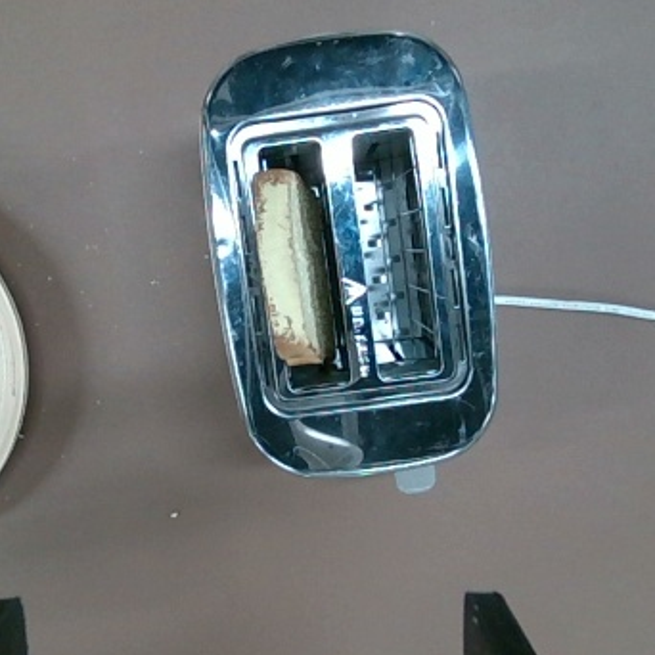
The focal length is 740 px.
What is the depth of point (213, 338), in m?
0.608
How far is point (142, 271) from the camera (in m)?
0.604
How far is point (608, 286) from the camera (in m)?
0.591
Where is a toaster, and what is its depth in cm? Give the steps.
Position in the image: (339, 66)
Edges: (324, 37), (378, 474)
Size in the image = √((378 - 324)² + (474 - 37)²) = 440 px
Real size ≈ 24.7 cm
Distance = focal length × real size / size in the image = 740 × 24.7 / 440 = 41.5 cm
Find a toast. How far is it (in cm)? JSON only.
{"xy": [295, 267], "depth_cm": 38.5}
